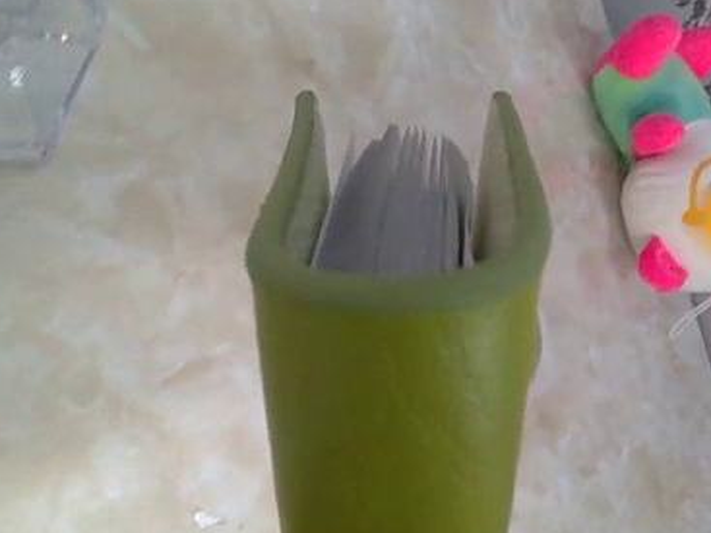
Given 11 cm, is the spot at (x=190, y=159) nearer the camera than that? no
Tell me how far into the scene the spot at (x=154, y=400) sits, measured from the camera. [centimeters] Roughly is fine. ~23 cm
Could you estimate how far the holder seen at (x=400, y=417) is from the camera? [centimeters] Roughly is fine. ~5 cm
